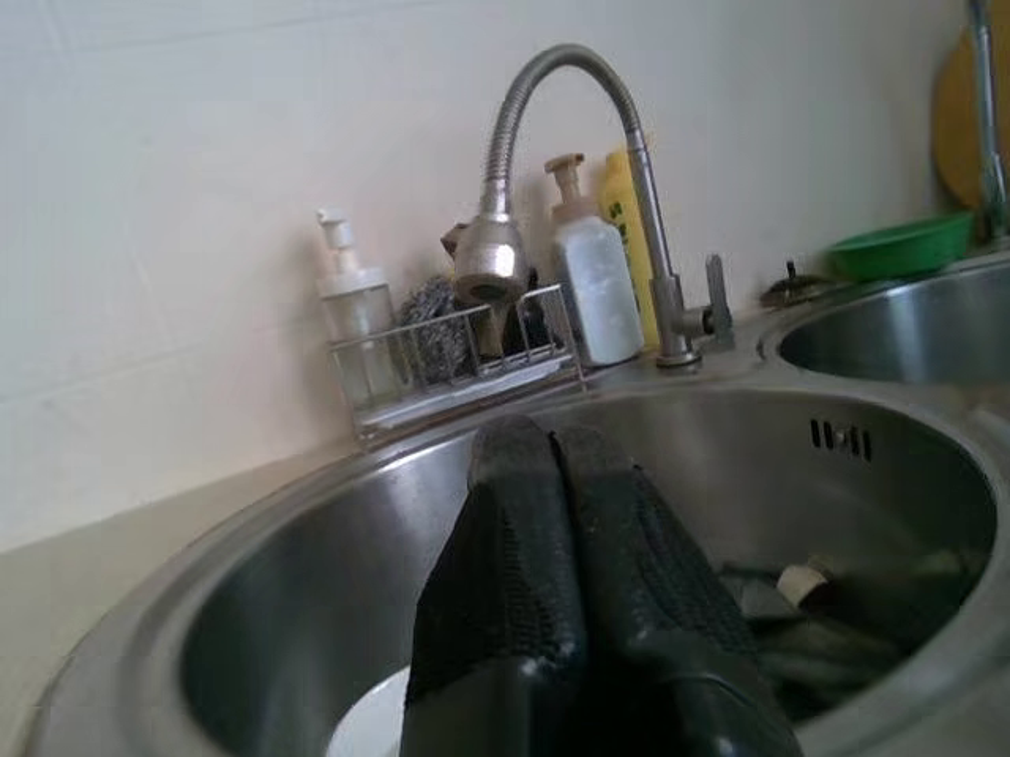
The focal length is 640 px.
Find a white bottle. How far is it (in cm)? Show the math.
Pixel: (591, 259)
Opposite edges: (566, 155), (615, 362)
Size in the image = sqrt((615 - 566)^2 + (362 - 155)^2) = 213 px
True size ≈ 18.8 cm
Depth = focal length * true size / size in the image = 640 * 18.8 / 213 = 56.5 cm
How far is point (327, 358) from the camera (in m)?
0.552
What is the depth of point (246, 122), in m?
0.516
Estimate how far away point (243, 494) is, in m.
0.480
